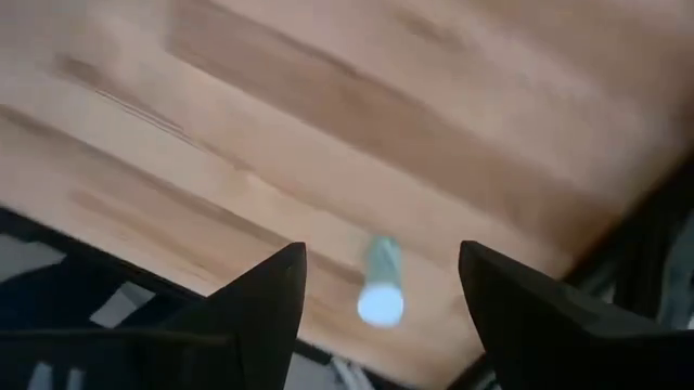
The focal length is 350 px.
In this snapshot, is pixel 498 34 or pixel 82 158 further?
pixel 82 158

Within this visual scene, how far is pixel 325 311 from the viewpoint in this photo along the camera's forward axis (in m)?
0.303

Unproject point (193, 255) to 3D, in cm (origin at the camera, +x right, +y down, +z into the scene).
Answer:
(-13.7, 5.2, 29.7)

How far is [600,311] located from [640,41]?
0.182 m

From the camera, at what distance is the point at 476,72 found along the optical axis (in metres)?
0.197

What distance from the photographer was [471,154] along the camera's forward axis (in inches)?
8.64

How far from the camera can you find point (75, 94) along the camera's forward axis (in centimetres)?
24.4

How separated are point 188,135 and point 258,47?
0.275 ft

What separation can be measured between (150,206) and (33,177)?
10.4 centimetres

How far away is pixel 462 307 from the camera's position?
0.277 m

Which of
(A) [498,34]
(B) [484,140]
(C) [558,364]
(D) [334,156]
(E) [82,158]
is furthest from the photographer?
(E) [82,158]

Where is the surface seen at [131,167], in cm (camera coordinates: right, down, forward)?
(-17.0, -2.0, 26.5)

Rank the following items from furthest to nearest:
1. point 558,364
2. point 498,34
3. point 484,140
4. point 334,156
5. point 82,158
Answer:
point 82,158 > point 334,156 > point 484,140 > point 498,34 > point 558,364

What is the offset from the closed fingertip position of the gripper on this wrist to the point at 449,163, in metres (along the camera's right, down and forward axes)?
(0.050, -0.038, 0.115)

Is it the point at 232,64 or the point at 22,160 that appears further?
the point at 22,160

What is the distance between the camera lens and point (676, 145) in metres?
0.197

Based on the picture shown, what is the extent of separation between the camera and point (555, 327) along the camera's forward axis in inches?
2.46

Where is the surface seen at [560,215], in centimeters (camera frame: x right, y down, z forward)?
(13.4, 1.4, 22.8)

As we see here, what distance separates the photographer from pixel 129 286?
31.1 cm

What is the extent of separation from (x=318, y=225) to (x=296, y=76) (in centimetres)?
10.8

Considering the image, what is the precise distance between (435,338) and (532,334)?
250mm

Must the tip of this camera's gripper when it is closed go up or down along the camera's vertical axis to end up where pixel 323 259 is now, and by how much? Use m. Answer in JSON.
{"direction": "down", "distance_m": 0.033}

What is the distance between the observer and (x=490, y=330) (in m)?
0.085

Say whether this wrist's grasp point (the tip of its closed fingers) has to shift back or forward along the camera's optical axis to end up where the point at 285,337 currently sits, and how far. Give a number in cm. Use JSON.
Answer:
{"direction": "back", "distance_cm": 2.5}

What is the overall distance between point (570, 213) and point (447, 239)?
0.081 meters

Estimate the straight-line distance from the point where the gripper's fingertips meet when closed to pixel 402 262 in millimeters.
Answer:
162

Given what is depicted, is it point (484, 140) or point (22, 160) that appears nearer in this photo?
point (484, 140)
